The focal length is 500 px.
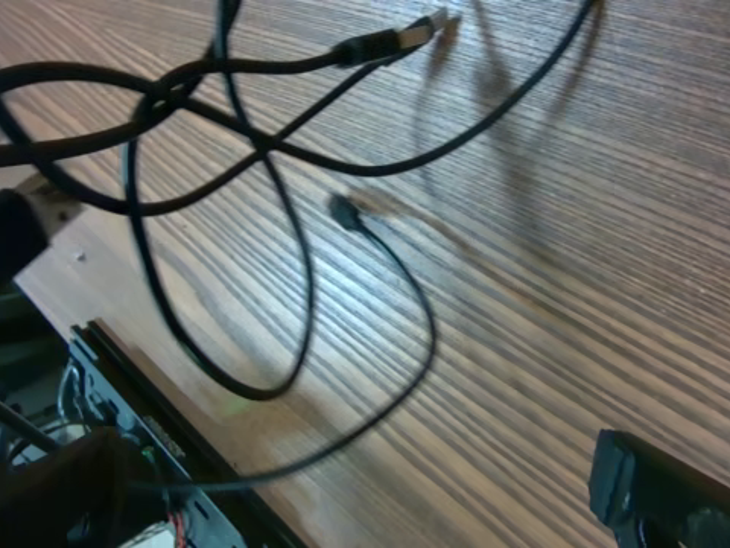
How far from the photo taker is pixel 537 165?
0.169m

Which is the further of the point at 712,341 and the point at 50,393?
the point at 50,393

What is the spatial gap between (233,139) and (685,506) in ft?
0.813

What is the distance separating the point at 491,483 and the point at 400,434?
0.046 metres

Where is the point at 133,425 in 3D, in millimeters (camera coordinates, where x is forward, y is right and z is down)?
(352, -166, 109)

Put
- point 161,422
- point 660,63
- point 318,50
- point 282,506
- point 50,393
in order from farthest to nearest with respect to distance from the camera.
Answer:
point 50,393, point 161,422, point 282,506, point 318,50, point 660,63

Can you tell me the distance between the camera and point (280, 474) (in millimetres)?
300

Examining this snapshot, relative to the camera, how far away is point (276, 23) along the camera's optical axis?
0.228m

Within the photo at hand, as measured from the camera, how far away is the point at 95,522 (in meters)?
0.084

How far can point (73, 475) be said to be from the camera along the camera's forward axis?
0.078 meters

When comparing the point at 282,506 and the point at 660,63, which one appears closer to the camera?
the point at 660,63

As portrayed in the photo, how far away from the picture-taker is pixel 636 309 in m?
0.159

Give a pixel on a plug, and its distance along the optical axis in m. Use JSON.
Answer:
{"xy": [394, 41], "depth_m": 0.184}

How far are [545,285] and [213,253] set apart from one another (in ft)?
0.641

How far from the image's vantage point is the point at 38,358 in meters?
2.084

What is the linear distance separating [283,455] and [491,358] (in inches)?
6.23

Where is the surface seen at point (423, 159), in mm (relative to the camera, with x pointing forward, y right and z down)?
(194, 23, -45)

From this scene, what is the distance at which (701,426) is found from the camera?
0.505 ft
